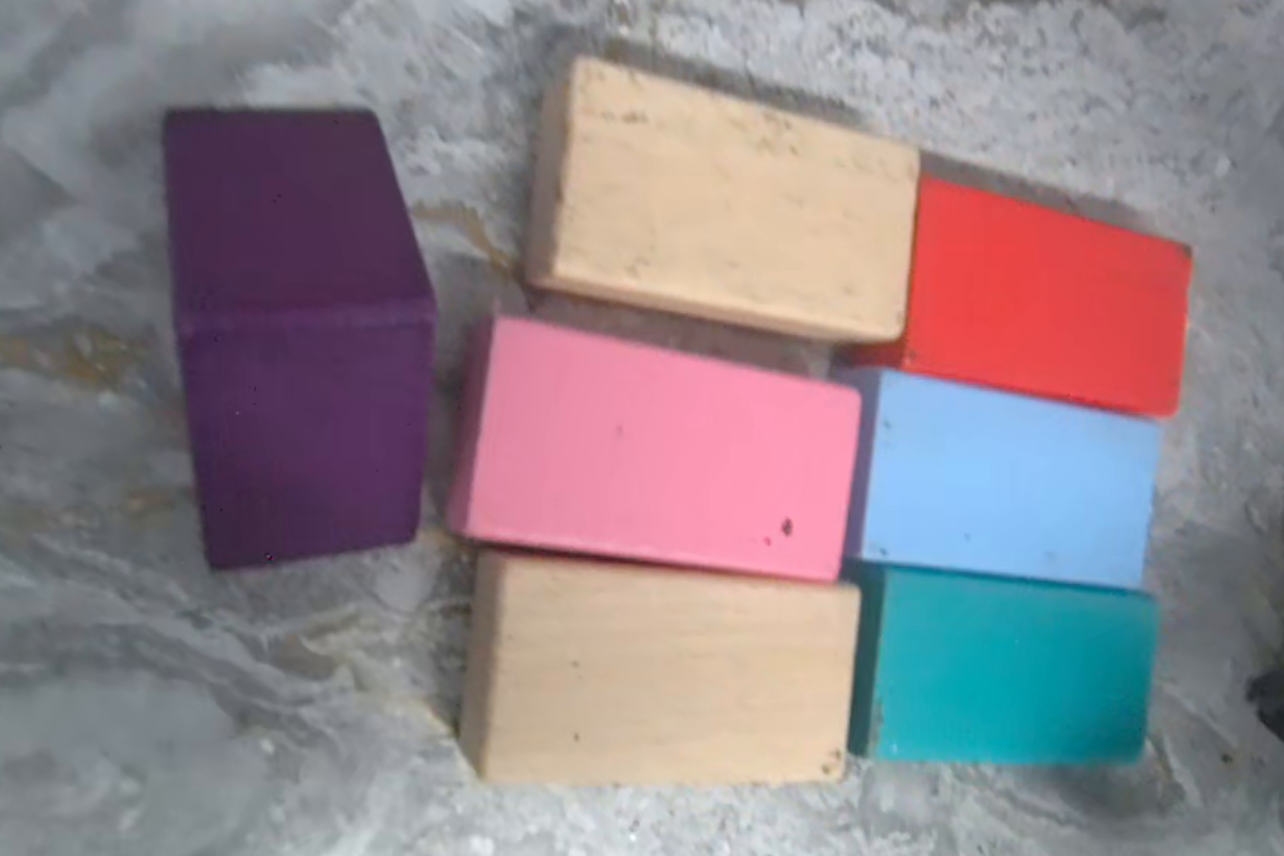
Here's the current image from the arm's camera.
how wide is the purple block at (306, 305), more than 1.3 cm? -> Yep
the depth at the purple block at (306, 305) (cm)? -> 11.2 cm
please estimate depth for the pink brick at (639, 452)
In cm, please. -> 14.2 cm
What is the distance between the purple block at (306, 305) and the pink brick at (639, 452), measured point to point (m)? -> 0.052 m
